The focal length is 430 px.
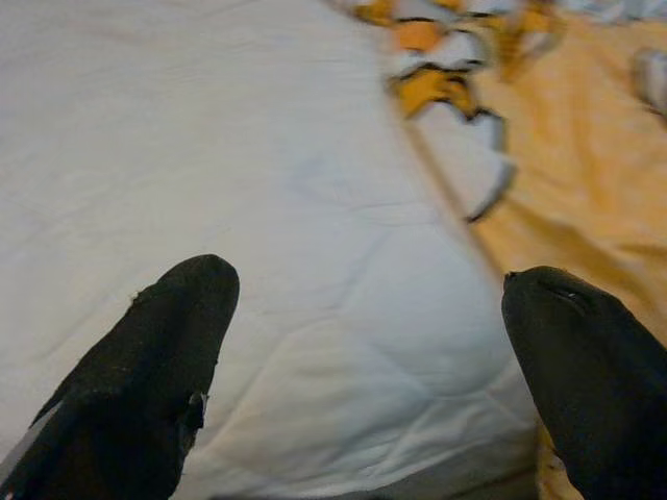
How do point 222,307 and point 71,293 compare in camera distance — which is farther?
point 71,293

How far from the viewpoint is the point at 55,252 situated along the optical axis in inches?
13.38

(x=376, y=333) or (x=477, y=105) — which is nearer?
(x=376, y=333)

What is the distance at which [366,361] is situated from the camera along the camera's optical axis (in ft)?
0.939

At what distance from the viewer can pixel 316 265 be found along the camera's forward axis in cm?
31.3

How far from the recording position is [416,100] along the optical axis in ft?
1.325

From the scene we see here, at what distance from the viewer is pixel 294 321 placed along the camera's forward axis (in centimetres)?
29.3

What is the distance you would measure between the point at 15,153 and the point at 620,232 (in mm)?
559

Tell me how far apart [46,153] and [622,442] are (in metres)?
0.516

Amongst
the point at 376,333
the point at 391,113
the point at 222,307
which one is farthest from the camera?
the point at 391,113

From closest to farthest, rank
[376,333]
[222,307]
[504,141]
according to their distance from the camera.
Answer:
[222,307] < [376,333] < [504,141]

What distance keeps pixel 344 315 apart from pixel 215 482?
136 mm

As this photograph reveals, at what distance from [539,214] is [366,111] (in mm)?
199

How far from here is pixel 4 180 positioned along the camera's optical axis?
40.7cm

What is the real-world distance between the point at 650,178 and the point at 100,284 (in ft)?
1.407

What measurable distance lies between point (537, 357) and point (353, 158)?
0.316 m

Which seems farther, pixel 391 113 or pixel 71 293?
pixel 391 113

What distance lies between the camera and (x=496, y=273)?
30.6 centimetres

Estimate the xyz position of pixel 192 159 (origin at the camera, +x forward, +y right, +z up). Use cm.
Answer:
(40.2, -13.7, 8.6)

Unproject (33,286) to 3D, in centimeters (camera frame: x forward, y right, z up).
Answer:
(31.9, -22.9, -2.7)

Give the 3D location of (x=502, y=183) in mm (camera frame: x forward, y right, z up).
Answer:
(336, 131, 53)

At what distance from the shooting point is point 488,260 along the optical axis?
31.0cm

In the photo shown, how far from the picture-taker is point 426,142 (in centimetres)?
38.6
